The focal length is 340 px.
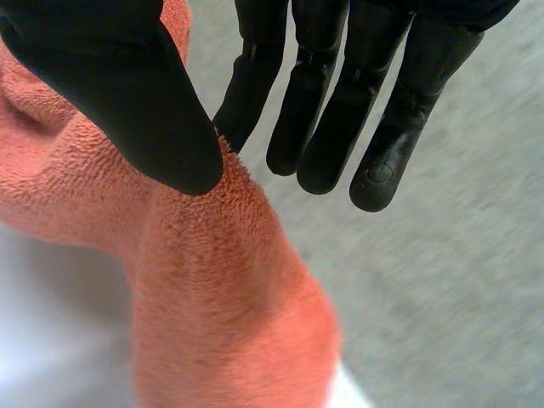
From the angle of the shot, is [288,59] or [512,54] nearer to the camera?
[512,54]

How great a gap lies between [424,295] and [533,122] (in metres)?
0.322

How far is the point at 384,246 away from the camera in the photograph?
1.962 ft

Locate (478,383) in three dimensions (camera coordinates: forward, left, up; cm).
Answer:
(53.6, -33.8, -29.5)

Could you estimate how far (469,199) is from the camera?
54.7 centimetres

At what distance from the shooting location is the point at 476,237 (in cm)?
54.1

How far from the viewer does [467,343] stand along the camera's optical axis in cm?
54.3

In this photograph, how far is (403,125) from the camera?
11.6cm

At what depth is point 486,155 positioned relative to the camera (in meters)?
0.538

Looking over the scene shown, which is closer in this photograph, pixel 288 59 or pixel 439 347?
pixel 439 347

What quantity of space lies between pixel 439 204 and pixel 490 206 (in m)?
0.074

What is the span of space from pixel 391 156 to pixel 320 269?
21.67 inches

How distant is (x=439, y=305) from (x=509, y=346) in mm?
111

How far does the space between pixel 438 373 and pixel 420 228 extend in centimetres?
24.6

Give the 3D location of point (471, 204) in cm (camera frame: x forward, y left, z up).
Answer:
(54.5, -33.2, -0.5)

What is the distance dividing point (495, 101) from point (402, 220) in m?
0.240

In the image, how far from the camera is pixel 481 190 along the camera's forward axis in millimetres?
540

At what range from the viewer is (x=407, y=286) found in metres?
0.581

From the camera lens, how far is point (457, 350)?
549mm

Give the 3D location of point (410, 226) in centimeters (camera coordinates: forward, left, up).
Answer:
(58.1, -24.7, -4.4)

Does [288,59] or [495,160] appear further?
[288,59]
